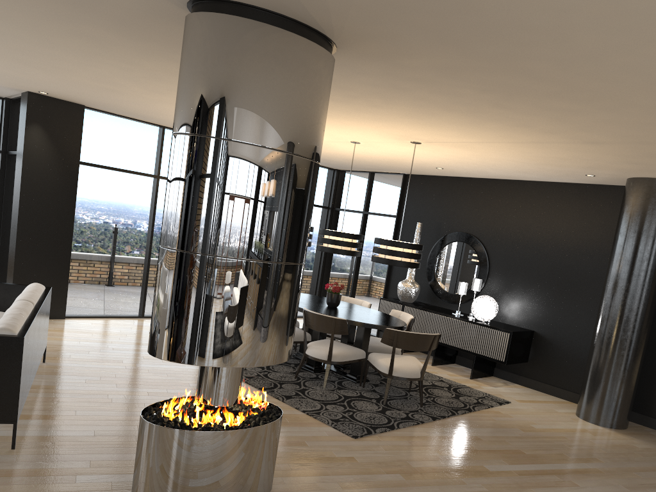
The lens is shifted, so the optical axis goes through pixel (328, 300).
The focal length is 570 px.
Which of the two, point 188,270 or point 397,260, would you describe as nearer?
point 188,270

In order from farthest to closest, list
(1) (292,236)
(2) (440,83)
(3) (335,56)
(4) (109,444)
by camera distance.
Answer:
1. (4) (109,444)
2. (2) (440,83)
3. (3) (335,56)
4. (1) (292,236)

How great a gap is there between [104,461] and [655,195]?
5.80 meters

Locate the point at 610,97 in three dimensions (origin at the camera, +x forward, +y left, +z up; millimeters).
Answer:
(3375, -1688, 1212)

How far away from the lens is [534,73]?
3.16 meters

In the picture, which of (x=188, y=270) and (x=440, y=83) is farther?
(x=440, y=83)

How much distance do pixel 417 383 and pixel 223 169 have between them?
4.59 meters

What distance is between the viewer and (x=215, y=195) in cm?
289

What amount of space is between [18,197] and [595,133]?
20.5ft

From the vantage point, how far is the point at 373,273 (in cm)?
958

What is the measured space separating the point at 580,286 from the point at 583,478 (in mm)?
3157

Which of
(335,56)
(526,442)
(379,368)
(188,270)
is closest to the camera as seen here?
(188,270)

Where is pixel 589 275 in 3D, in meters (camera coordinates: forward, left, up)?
(7.05, -3.26, 0.30)

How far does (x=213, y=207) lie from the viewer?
290 centimetres

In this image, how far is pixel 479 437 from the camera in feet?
17.4

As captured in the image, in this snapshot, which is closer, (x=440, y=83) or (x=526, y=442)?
(x=440, y=83)

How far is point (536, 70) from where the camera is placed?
311 cm

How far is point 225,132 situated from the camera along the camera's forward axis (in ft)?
9.35

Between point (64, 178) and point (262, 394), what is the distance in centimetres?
497

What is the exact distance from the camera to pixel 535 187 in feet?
24.9

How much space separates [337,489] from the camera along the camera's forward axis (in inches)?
150

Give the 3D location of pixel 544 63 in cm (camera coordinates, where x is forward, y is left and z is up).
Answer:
(296, -113, 124)

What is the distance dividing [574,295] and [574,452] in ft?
8.38
